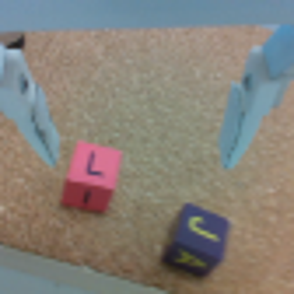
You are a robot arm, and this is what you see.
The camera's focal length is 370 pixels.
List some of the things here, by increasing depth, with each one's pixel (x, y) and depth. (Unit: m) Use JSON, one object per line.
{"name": "purple letter cube", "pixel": [197, 246], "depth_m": 0.248}
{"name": "pink letter cube", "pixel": [92, 176], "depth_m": 0.259}

